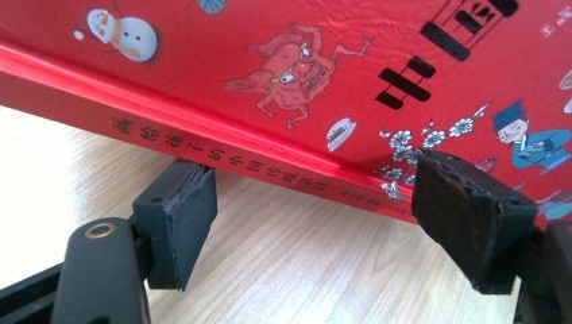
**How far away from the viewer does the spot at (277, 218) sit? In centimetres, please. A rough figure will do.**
18

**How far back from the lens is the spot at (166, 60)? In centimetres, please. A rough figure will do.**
8

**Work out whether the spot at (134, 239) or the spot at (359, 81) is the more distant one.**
spot at (359, 81)

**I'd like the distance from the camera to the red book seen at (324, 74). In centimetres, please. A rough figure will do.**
8

